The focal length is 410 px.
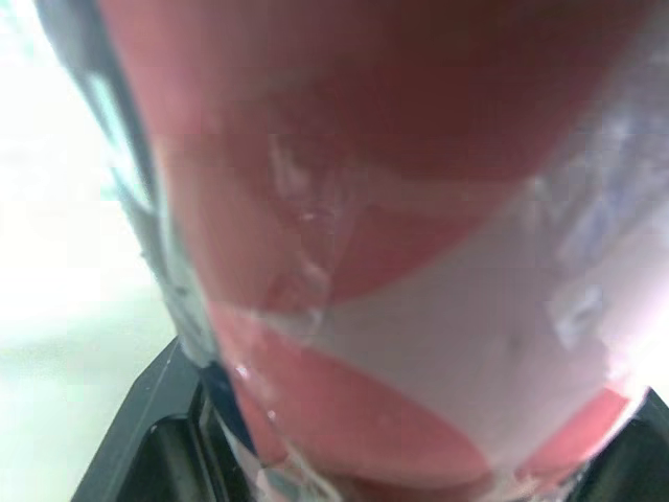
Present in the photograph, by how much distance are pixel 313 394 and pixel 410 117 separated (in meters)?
0.06

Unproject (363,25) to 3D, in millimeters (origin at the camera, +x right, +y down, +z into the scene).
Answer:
(5, -45, 80)

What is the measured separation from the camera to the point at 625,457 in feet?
0.20

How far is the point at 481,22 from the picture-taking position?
0.256 ft

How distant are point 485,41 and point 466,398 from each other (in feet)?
0.22

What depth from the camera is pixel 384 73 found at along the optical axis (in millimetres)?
82

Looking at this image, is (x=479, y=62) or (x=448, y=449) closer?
(x=448, y=449)

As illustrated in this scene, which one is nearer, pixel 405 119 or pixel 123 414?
pixel 123 414

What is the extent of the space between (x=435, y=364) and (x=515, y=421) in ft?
0.05

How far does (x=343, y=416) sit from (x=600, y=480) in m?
0.04

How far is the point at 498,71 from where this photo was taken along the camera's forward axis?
8.1 centimetres

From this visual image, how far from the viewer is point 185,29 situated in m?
0.09

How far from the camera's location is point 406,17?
0.08m

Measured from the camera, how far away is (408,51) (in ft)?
0.26

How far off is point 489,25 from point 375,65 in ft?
0.07

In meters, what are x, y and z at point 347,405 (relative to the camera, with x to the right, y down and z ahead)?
(0.002, 0.023, 0.061)

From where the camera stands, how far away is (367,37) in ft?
0.26

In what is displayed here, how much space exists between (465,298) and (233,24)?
0.241 feet

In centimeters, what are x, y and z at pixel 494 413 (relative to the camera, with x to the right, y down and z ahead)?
(2.4, 2.4, 6.1)

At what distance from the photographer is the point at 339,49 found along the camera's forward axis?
0.270 ft

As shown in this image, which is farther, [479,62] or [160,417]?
[479,62]
